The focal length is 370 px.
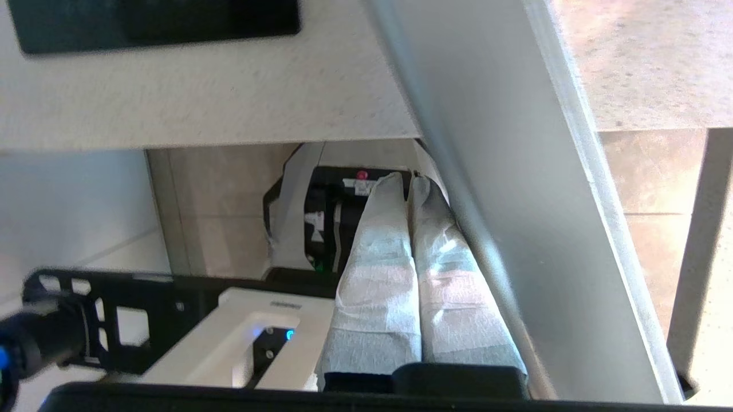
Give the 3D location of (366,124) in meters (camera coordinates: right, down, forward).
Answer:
(-0.002, -0.082, 0.363)

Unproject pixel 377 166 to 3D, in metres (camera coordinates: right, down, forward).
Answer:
(0.024, -0.105, 0.947)

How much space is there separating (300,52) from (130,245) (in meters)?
1.08

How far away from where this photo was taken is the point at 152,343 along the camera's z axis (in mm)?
498

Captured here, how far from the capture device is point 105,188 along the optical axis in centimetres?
105.0

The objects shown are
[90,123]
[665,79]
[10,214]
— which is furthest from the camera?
[10,214]

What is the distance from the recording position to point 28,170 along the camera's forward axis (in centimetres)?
84.3

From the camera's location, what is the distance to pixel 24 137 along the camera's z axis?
1.379 feet

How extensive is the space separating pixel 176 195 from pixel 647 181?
4.792 feet

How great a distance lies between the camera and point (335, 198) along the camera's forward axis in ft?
3.18

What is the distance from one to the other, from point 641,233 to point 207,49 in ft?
3.93

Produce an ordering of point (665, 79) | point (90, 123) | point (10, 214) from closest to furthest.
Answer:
point (665, 79), point (90, 123), point (10, 214)

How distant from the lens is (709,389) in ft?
1.24

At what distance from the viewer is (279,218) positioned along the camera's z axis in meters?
1.02

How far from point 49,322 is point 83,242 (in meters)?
0.65

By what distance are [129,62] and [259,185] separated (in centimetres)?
85.3

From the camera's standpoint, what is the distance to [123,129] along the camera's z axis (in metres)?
0.40

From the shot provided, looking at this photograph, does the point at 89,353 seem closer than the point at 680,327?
No

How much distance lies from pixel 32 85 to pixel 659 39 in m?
0.62

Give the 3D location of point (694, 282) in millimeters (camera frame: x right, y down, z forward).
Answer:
(328, 75, 365)

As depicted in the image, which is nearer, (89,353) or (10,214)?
(89,353)

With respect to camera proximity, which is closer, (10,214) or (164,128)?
(164,128)

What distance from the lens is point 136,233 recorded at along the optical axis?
1162 mm
